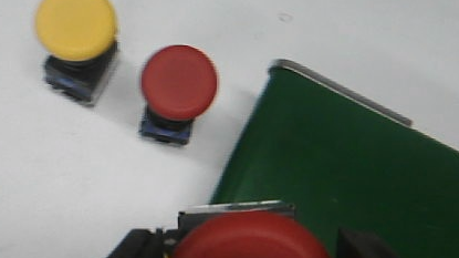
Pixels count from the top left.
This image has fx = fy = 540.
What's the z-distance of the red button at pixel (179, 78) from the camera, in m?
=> 0.265 m
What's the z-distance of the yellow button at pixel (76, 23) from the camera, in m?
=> 0.261 m
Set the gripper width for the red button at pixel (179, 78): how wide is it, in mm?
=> 36 mm
